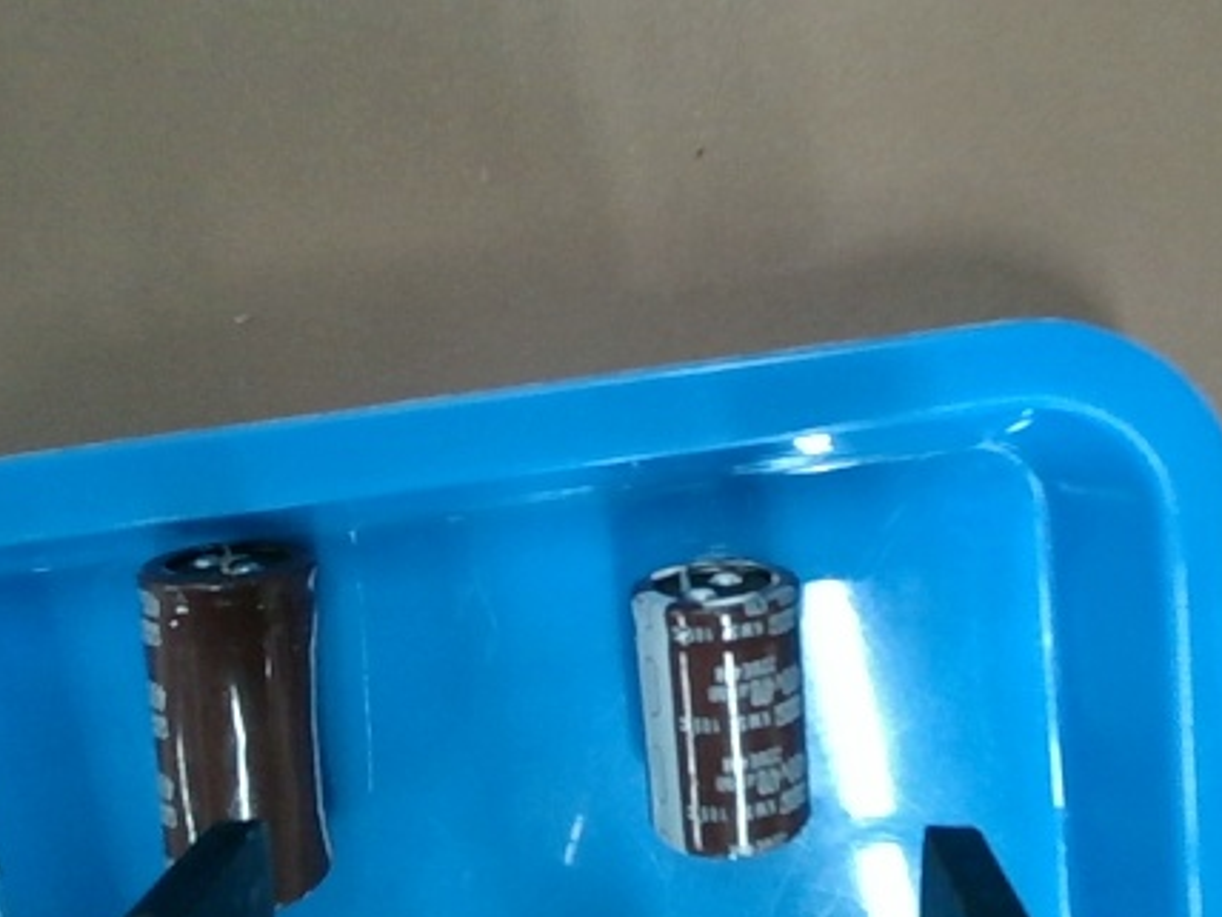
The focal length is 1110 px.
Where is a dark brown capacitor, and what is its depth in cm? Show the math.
Location: (229, 609)
Edge pixels: (156, 728), (313, 720)
Size in pixels = √((313 − 156)² + (728 − 720)²) = 157 px
Physical size ≈ 2.6 cm
Depth = focal length × physical size / size in pixels = 1110 × 2.6 / 157 = 18.4 cm
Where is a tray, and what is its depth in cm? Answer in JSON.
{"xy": [1003, 504], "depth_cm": 21.2}
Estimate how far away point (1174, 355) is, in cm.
20.9
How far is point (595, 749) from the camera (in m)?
0.22
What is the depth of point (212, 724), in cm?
18.8
